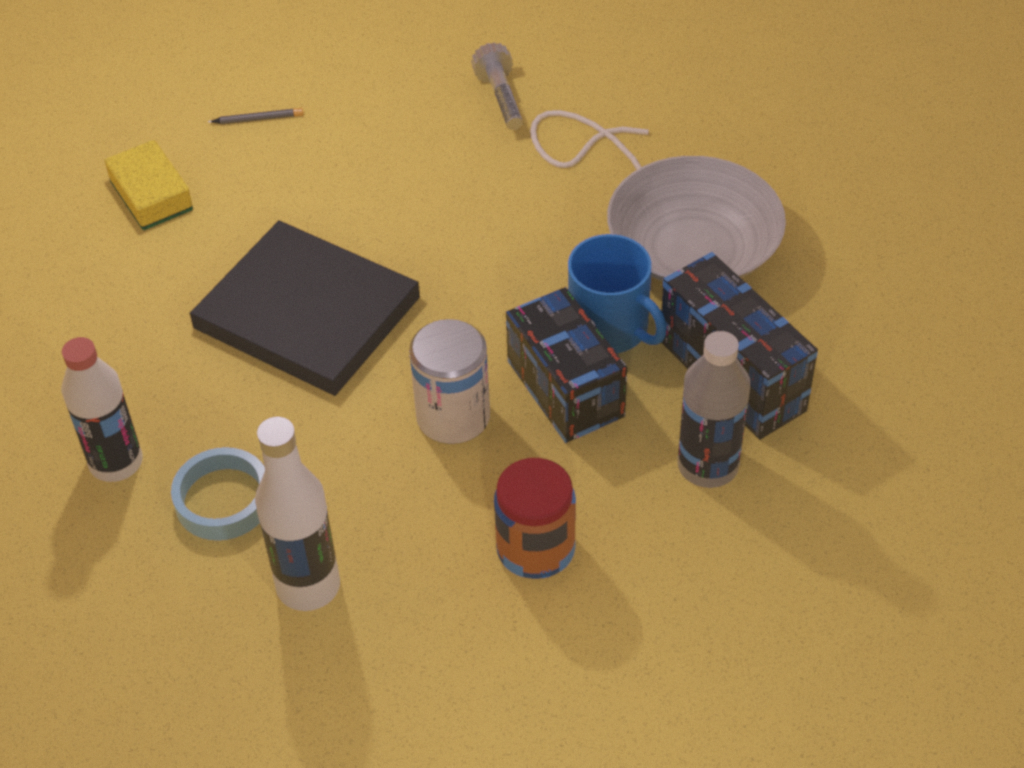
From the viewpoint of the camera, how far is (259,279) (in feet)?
5.91

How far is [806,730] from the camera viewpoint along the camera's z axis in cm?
148.3

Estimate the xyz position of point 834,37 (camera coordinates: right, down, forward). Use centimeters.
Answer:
(39.0, -41.9, 206.8)

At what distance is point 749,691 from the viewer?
1508 mm

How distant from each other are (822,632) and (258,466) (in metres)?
0.55

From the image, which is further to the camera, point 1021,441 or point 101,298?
point 101,298

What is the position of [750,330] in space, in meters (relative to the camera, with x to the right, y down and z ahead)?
(0.230, -0.052, 1.646)

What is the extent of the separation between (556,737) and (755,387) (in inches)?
15.45

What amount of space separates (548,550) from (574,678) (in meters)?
0.12

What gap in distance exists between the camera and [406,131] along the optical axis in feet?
6.49

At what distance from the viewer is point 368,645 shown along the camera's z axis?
1546 mm

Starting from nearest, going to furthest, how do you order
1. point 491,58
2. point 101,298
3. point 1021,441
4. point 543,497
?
point 543,497
point 1021,441
point 101,298
point 491,58

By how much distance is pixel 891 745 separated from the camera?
147.2 centimetres

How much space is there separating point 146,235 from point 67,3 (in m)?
0.44

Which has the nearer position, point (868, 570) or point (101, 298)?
point (868, 570)

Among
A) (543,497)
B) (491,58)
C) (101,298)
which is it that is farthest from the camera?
(491,58)

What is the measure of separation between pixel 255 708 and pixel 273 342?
405 mm

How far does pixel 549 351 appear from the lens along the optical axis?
165.9cm

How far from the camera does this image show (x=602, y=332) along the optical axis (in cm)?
173.3

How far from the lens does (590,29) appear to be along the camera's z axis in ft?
6.85

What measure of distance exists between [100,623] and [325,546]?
23.1cm

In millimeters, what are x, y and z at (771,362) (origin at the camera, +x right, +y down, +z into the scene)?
(246, -20, 1620)
